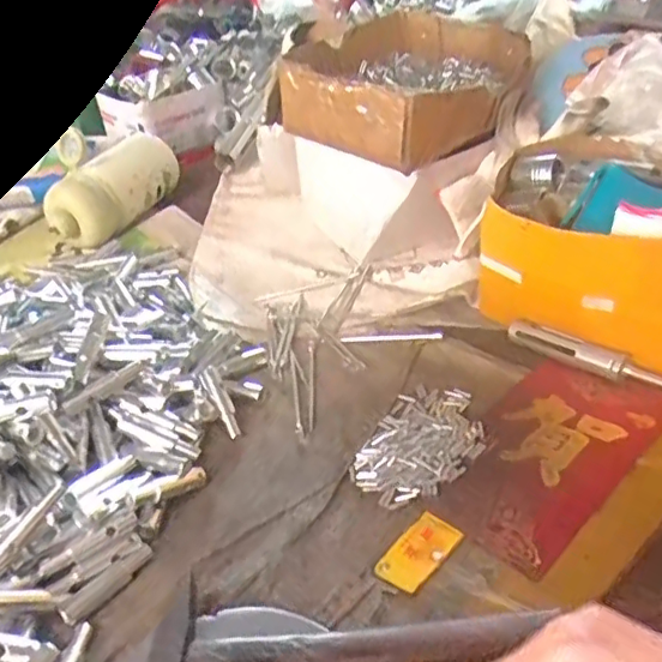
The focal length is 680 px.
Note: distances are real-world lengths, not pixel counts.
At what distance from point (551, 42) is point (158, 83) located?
450 millimetres

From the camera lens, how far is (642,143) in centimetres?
48.2

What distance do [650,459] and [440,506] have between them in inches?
4.75

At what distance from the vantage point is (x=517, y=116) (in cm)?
53.7

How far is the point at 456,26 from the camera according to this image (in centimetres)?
61.3

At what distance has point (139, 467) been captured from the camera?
1.301ft

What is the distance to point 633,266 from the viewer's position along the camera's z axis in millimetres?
392

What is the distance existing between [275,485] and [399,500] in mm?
72

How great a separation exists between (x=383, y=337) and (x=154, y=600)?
23.8cm

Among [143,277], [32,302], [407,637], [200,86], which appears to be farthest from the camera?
[200,86]

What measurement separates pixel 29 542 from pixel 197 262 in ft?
0.994

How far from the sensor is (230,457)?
41.4cm

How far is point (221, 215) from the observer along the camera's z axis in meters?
0.679

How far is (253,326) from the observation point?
20.53 inches

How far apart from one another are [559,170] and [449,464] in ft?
0.814

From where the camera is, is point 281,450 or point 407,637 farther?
point 281,450

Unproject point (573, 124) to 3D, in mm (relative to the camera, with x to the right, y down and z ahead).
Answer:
(182, -155, 509)

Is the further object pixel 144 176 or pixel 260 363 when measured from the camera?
pixel 144 176

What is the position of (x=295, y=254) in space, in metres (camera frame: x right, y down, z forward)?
(-0.032, -0.068, 0.608)

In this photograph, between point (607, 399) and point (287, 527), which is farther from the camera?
point (607, 399)

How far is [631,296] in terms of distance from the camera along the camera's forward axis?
1.329ft

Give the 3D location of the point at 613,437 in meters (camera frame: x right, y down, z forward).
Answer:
(0.161, 0.061, 0.387)

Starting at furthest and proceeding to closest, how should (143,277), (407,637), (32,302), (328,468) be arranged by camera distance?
(143,277) → (32,302) → (328,468) → (407,637)
